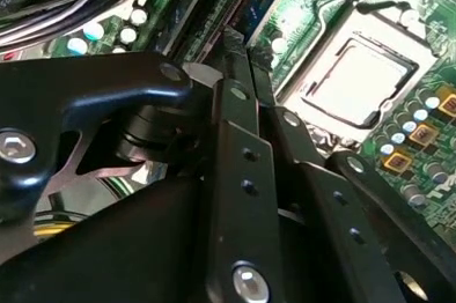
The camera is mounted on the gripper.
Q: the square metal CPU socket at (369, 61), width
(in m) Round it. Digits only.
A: 0.05
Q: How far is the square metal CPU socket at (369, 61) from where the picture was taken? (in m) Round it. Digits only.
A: 0.19
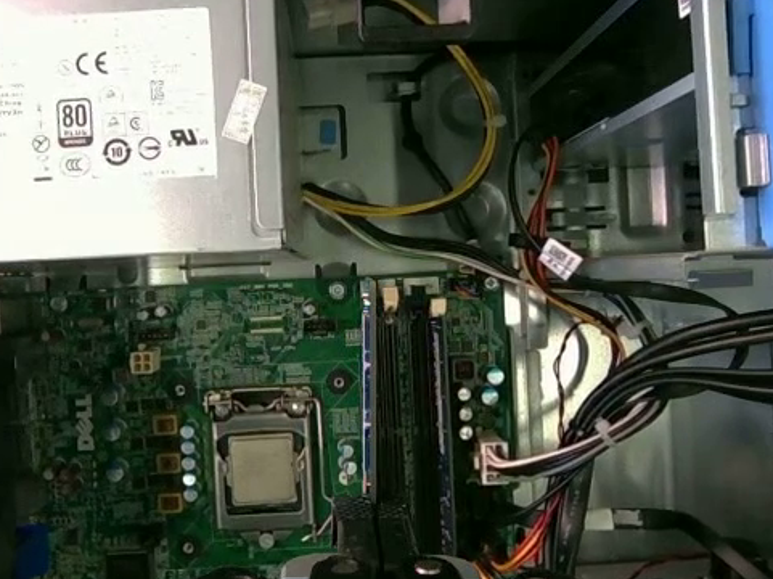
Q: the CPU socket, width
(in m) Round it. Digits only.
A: 0.04
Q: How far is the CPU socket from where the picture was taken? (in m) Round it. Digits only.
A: 0.29
